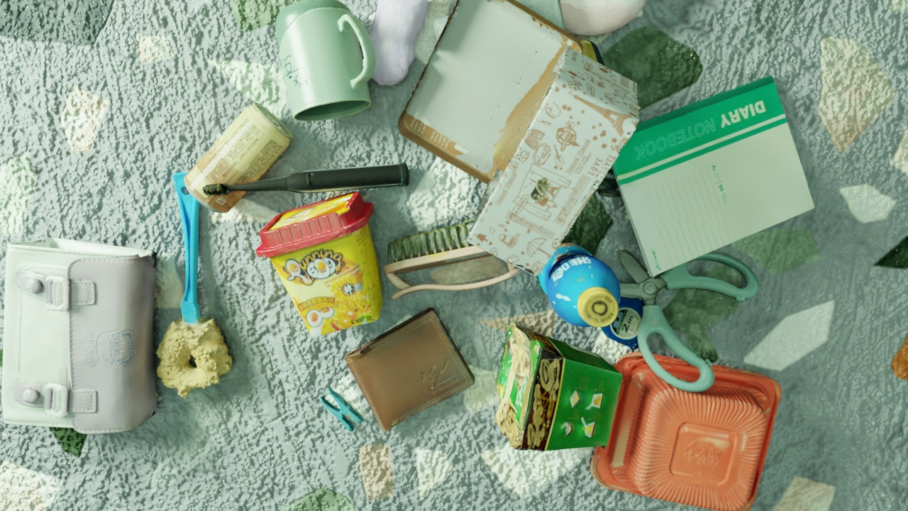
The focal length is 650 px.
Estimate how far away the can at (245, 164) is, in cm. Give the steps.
Opposite edges: (276, 117), (199, 202)
Physical size: about 12.4 cm
Size in pixels = sqrt((276 - 199)^2 + (202 - 117)^2) = 115 px
Depth = focal length * physical size / size in pixels = 650 * 12.4 / 115 = 70.1 cm
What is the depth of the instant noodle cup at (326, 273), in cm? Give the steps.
Opposite edges: (307, 205), (341, 330)
Physical size: about 13.7 cm
Size in pixels = sqrt((341 - 307)^2 + (330 - 205)^2) = 130 px
Depth = focal length * physical size / size in pixels = 650 * 13.7 / 130 = 68.5 cm
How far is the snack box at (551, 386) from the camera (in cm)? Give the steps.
Opposite edges: (495, 385), (621, 385)
Physical size: about 13.4 cm
Size in pixels = 621 - 495 = 126 px
Depth = focal length * physical size / size in pixels = 650 * 13.4 / 126 = 69.1 cm
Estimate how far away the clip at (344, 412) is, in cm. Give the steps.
Opposite edges: (327, 389), (361, 422)
Physical size: about 5.5 cm
Size in pixels = sqrt((361 - 327)^2 + (422 - 389)^2) = 47 px
Depth = focal length * physical size / size in pixels = 650 * 5.5 / 47 = 76.1 cm
